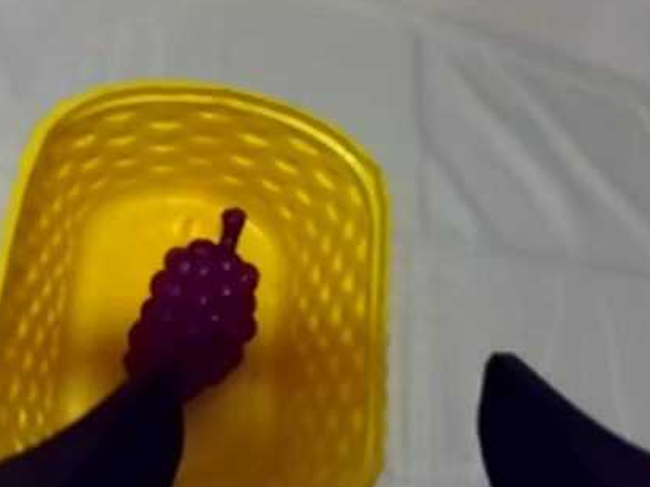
### Depth of the yellow basket @ (345, 226) from the viewer? I need it in millimetres. Roughly is fine. Digits only.
338

### the camera and the spot at (608, 182) more than 1000 millimeters apart? Answer yes or no.
no

### What's the 3D distance the yellow basket @ (345, 226) to the spot at (578, 35)? I need it in millimetres. Roughly is fine. Digits only.
334

### Depth estimate for the spot at (578, 35), please. I need it in millimetres. Roughly is fine. Digits only.
510

### need distance the spot at (298, 421) to the spot at (642, 305)
I need it in millimetres. Roughly is fine. Digits only.
316

